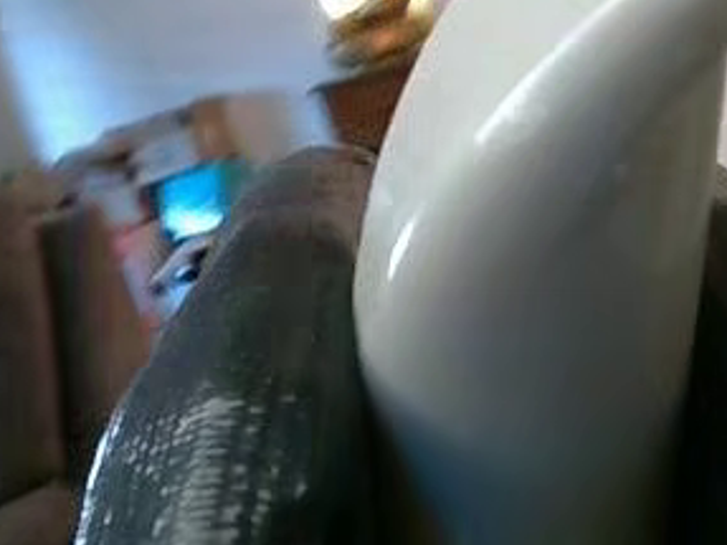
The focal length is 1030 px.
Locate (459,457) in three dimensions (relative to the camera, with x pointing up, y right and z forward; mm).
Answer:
(-10, 5, 61)

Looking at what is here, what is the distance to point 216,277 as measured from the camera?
69 millimetres

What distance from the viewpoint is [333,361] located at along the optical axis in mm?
60

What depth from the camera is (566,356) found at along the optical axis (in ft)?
0.19

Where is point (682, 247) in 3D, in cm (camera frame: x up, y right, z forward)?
(0.2, 1.7, 5.7)

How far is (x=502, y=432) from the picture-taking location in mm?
60

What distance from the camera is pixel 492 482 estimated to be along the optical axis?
6.2 cm

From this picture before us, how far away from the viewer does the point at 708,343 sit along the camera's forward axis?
6.3cm

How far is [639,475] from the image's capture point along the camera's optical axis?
0.06m

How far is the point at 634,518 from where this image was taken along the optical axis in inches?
2.59

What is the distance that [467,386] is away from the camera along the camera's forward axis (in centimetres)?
5.8
